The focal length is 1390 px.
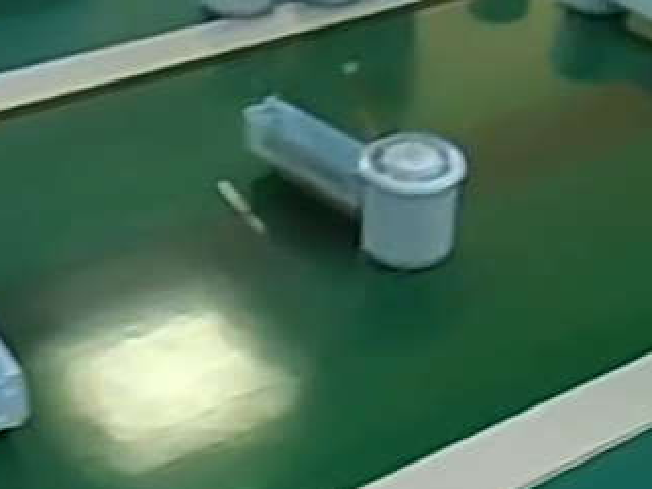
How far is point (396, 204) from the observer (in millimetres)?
777

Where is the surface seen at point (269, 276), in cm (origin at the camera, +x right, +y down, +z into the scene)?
(-3.8, 2.3, 97.5)

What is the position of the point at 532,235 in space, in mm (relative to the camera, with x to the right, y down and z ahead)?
(161, -7, 1068)

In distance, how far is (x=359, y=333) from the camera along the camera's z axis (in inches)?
39.91

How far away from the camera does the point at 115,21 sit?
1.062 meters

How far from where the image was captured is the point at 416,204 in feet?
2.534

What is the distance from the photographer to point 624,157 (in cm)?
105.2

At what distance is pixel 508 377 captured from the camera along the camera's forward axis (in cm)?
104.0

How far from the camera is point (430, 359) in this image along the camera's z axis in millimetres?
1028

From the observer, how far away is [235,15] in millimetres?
1030

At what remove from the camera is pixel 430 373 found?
1029 mm

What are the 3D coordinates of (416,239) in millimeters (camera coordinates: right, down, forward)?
(52, -3, 780)
